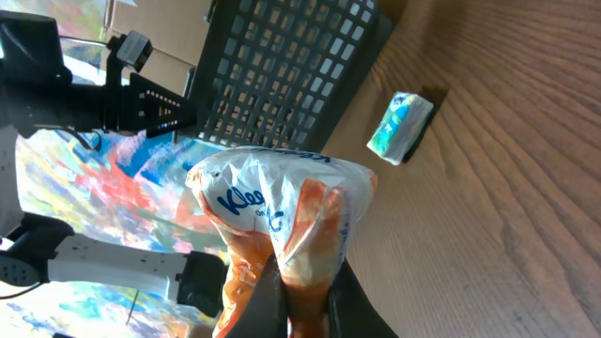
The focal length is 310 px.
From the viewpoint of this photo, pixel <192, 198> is 45 in away.
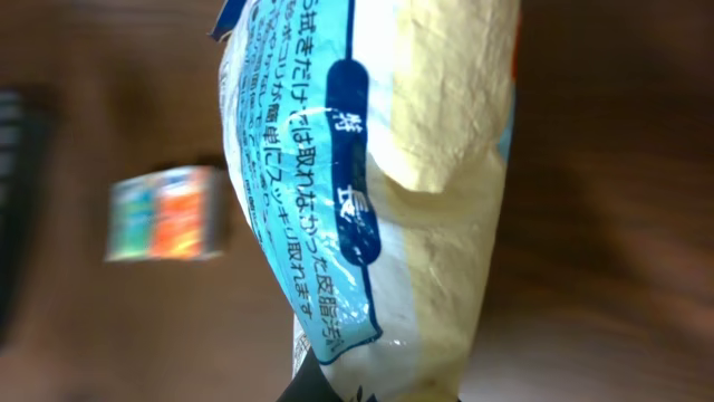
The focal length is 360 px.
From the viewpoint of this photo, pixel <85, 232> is 16 in away.
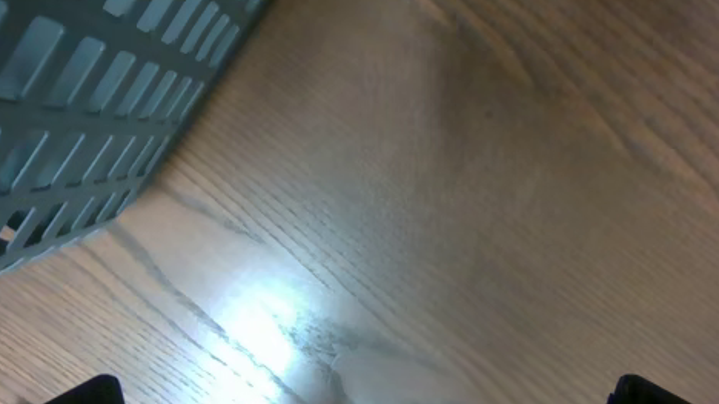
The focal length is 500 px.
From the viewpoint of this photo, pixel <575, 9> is 12 in away.
